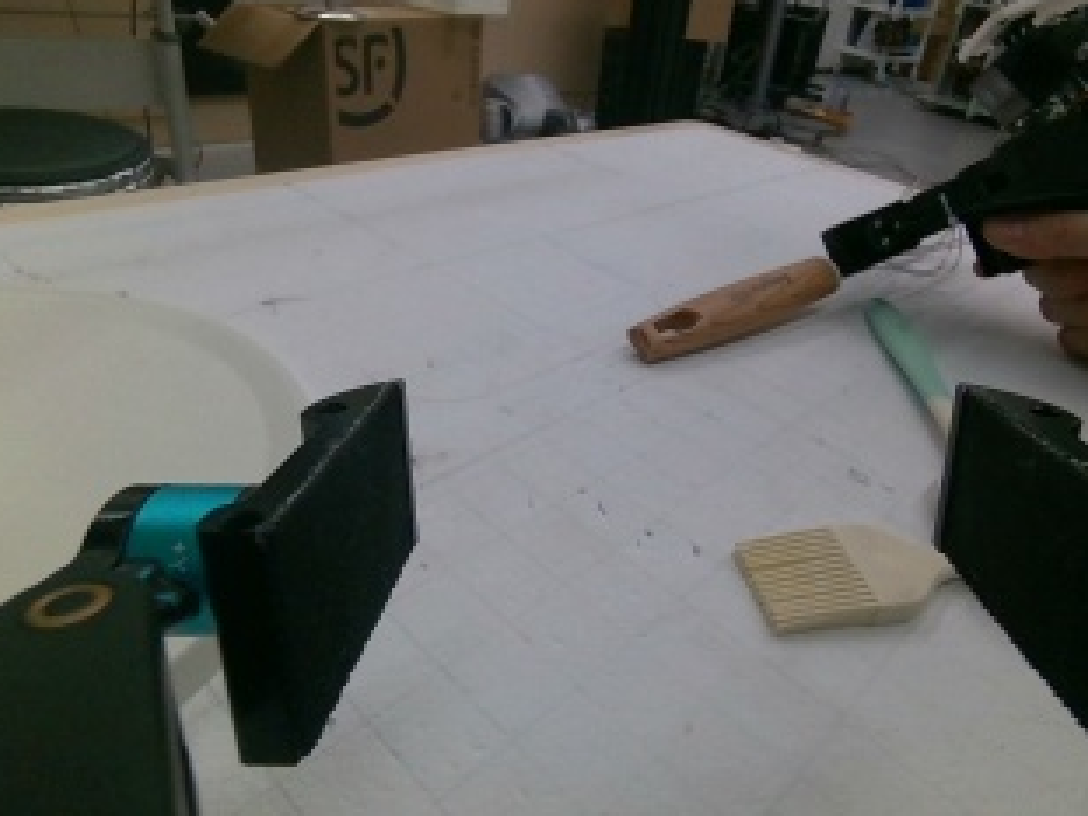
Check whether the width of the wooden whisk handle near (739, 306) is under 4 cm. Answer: Yes.
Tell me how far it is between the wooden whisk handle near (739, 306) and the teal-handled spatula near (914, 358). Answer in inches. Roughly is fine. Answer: 3 in.
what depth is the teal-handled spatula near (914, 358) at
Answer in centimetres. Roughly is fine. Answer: 33 cm.
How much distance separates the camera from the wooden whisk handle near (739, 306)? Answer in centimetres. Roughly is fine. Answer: 32 cm.
